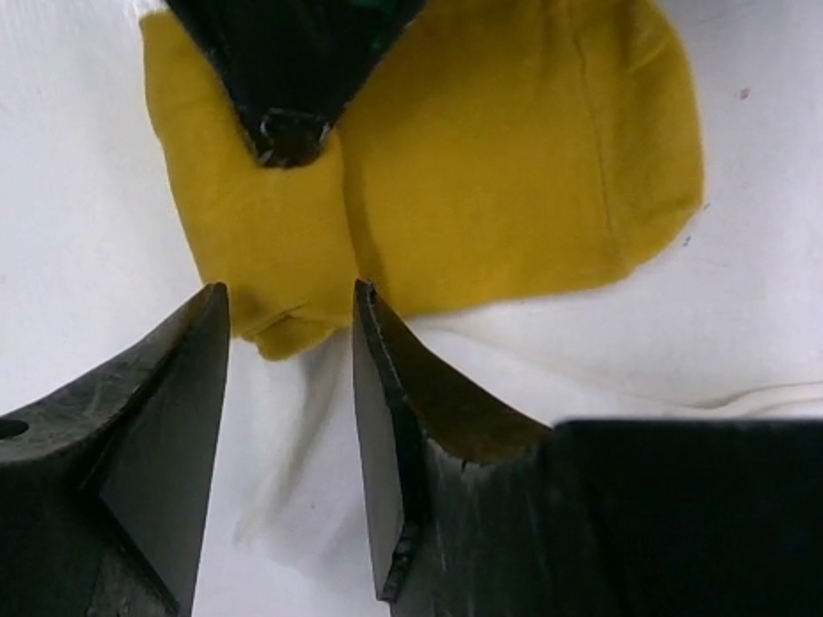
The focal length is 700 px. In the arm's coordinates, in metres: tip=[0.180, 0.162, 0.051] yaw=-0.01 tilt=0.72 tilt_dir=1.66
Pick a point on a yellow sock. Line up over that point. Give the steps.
Yellow sock: pixel (529, 149)
Going straight down, the gripper lands at: (294, 287)
Gap right in the picture ≈ 0.057 m
Gap up in the picture ≈ 0.031 m
Picture right, in the arm's axes = (cos(yaw), sin(yaw)) = (cos(-0.01), sin(-0.01)) = (1.000, -0.010)
Picture up, in the arm's axes = (-sin(yaw), cos(yaw)) = (0.010, 1.000)
Move = gap right × picture right + gap up × picture up = 0.057 × (1.000, -0.010) + 0.031 × (0.010, 1.000) = (0.057, 0.030) m
Goal = tip + move = (0.180, 0.162) + (0.057, 0.030) = (0.237, 0.192) m
Length of the move = √(0.057² + 0.030²) = 0.064 m
Lined up already (within 0.02 m)? 0.064 ≥ 0.02, so no
